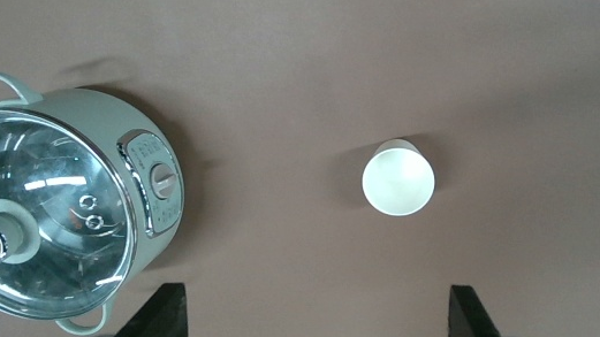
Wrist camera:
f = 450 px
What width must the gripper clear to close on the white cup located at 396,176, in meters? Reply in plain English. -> The white cup located at 396,176 is approximately 0.076 meters in width.
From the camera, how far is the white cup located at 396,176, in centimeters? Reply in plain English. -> The estimated depth of the white cup located at 396,176 from the camera is 48.3 centimeters.
